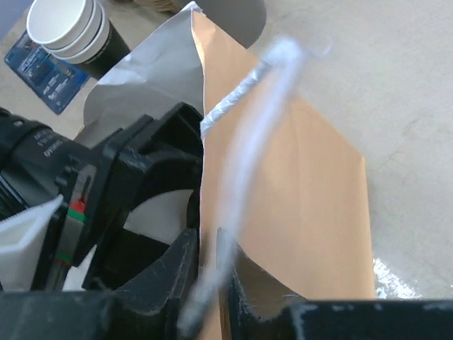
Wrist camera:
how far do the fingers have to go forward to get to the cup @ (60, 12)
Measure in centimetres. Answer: 34.6
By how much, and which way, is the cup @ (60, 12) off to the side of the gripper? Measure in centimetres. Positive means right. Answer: -17.8
